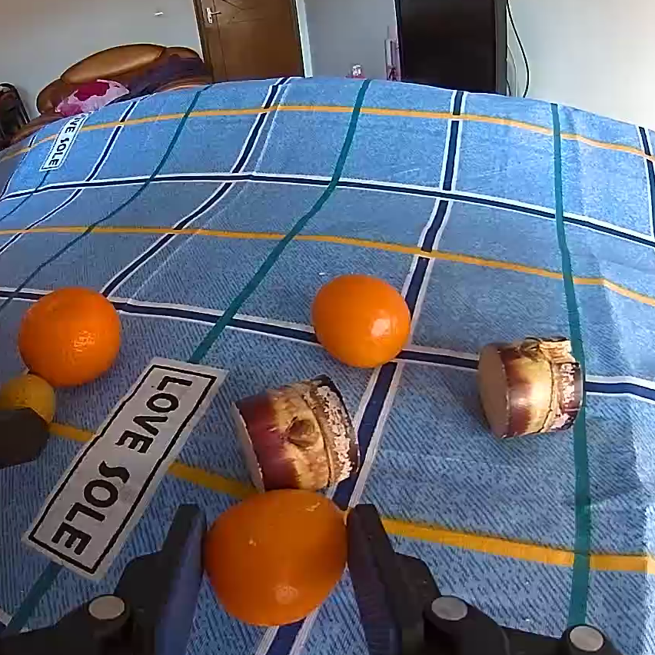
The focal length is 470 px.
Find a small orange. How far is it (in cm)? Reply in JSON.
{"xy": [363, 322], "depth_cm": 16.8}
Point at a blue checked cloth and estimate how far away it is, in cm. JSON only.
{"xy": [503, 201], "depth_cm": 26.6}
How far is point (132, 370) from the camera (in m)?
0.200
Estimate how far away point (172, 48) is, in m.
2.953
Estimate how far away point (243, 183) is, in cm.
32.2
